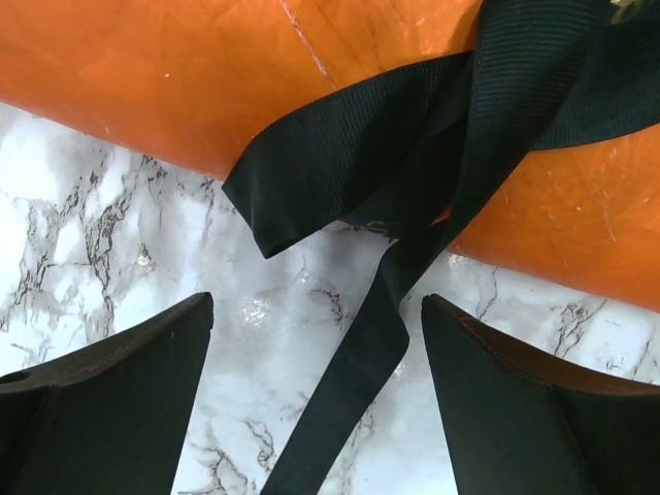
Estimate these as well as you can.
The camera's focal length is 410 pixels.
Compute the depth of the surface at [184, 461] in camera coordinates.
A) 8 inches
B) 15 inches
A) 8 inches
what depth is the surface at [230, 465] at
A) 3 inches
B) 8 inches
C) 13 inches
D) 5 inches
B) 8 inches
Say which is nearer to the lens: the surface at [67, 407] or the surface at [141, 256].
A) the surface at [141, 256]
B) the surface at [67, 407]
B) the surface at [67, 407]
